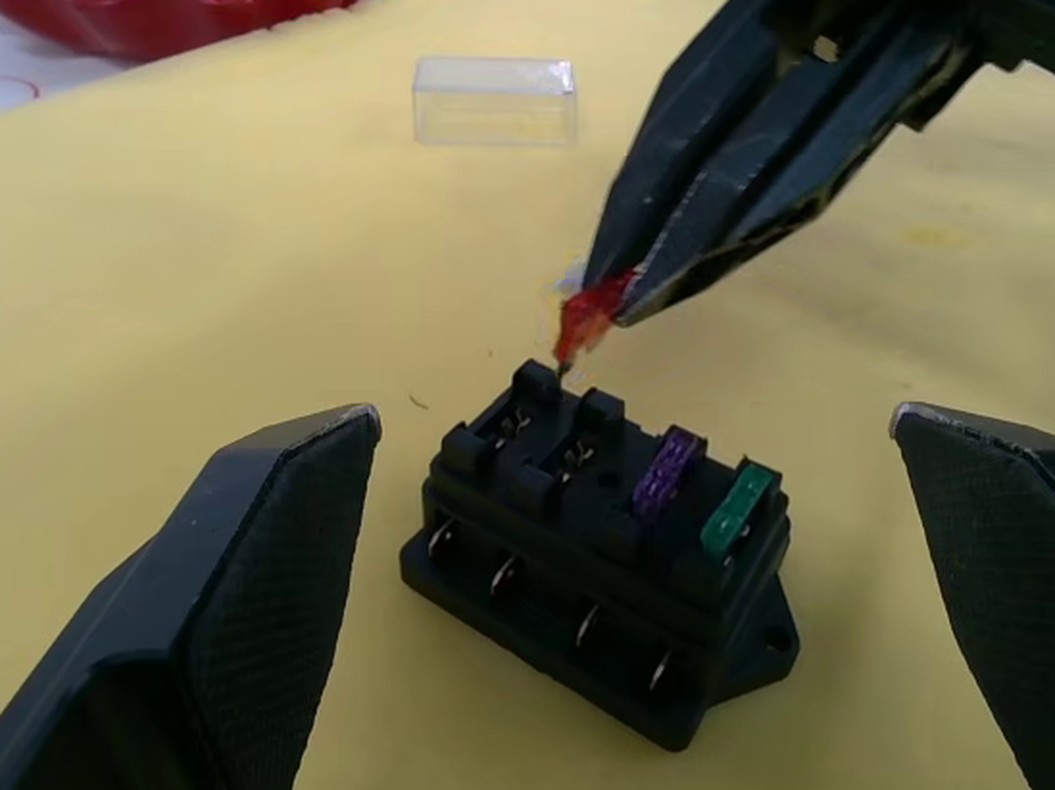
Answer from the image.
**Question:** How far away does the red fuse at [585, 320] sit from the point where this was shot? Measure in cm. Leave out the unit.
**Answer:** 13.7

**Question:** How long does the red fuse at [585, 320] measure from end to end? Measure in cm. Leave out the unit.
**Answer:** 2.0

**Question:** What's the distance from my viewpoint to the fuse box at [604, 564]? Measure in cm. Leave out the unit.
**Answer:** 13.0

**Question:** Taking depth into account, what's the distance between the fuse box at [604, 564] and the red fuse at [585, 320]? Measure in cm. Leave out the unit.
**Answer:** 4.3

